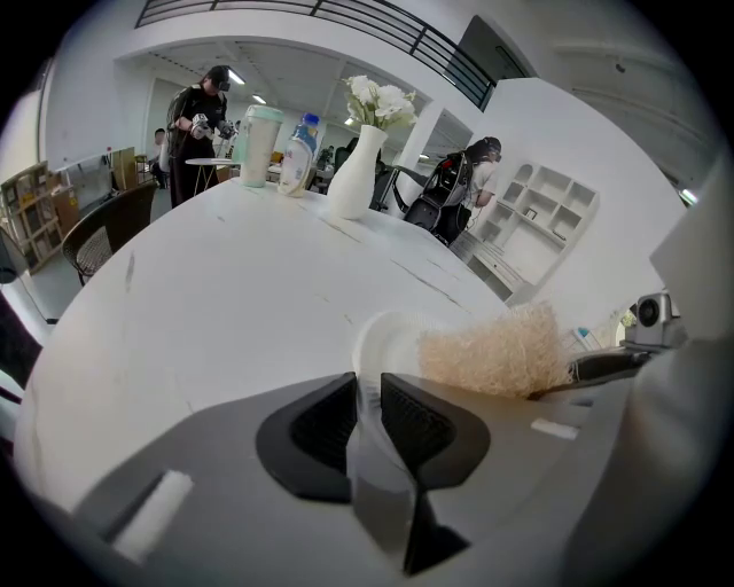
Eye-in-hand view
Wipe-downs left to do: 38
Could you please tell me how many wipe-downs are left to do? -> 38 wipe-downs
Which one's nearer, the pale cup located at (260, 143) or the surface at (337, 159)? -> pale cup located at (260, 143)
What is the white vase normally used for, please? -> Holding flowers
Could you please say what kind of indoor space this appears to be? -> A large, white-walled room
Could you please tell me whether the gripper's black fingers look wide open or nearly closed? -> Nearly closed
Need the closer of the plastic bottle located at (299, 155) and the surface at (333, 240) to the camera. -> surface at (333, 240)
